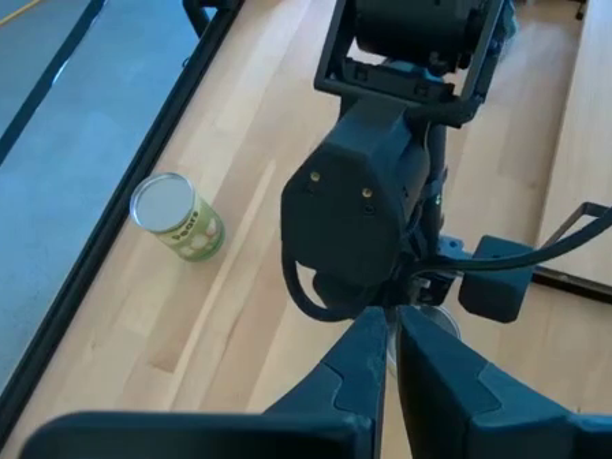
Give the depth of the can near [170, 211] relative to the camera.
Approximately 45 centimeters.
Estimate the can near [170, 211]'s real width, not how big it looks in the image.
Approximately 6 centimeters.
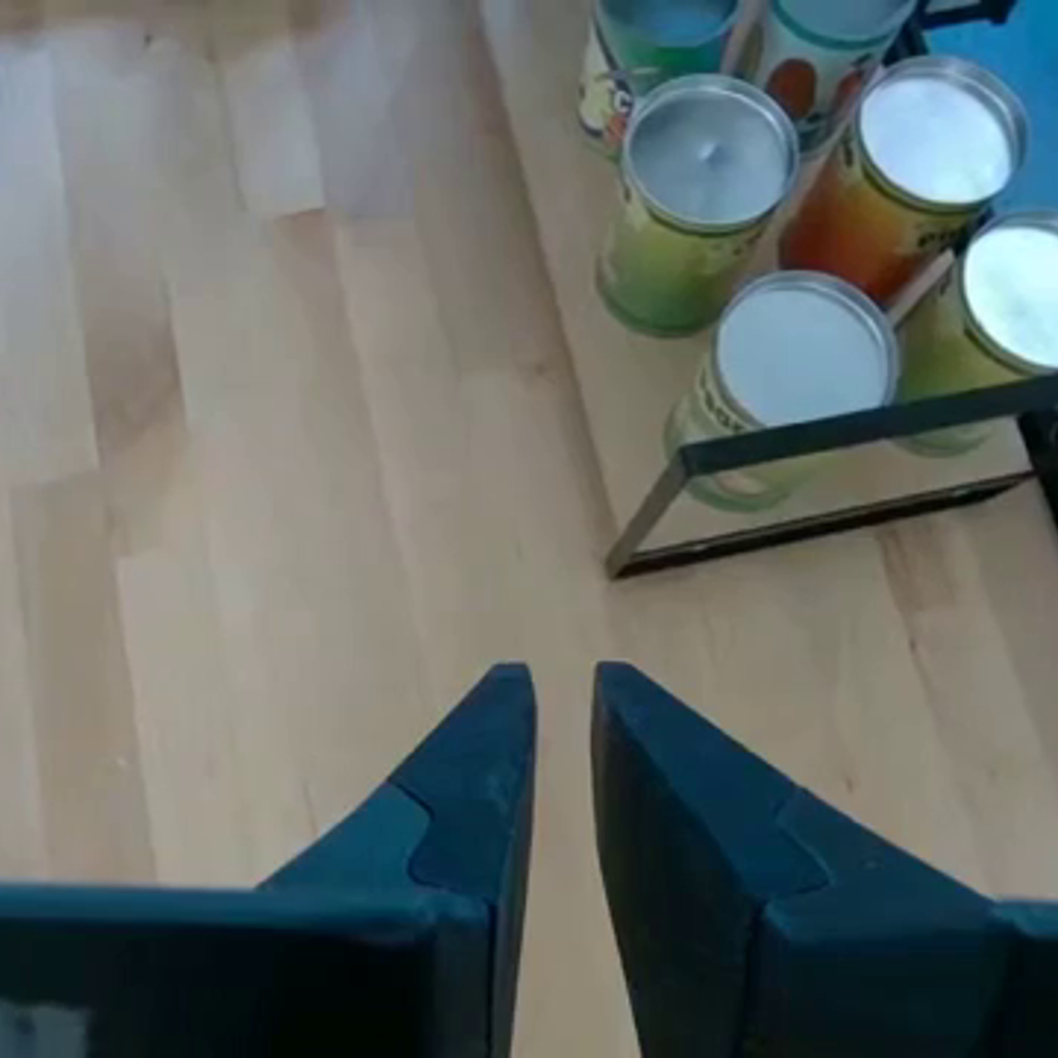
Give the depth of the can near [706, 160] relative to the camera.
Approximately 37 centimeters.
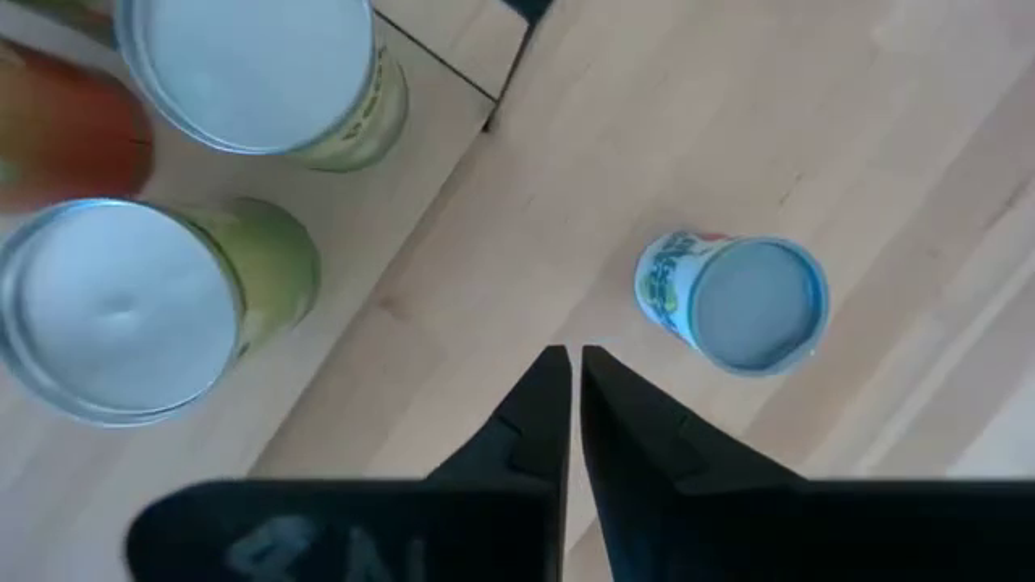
Give the depth of the can near [731, 290] relative to the camera.
Approximately 24 centimeters.
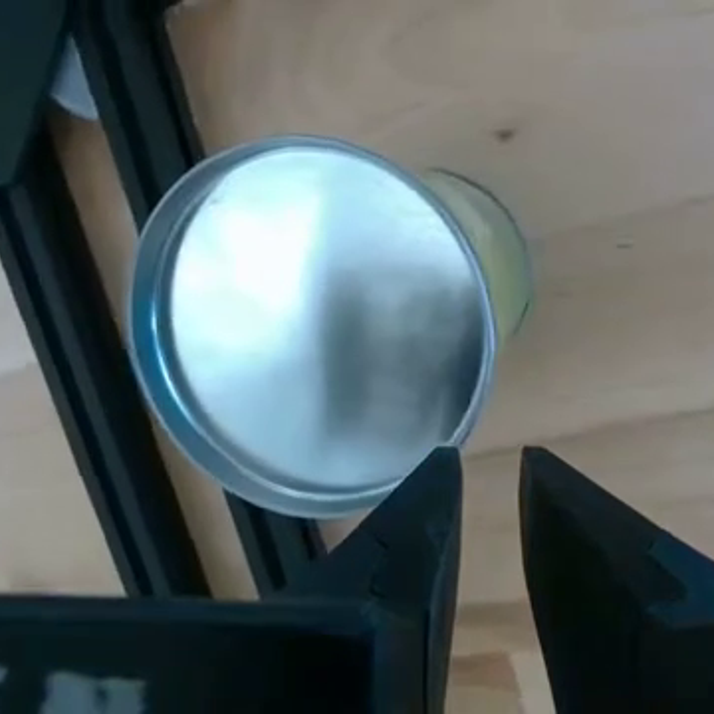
Give the depth of the silver-topped can relative to the camera.
Approximately 12 centimeters.
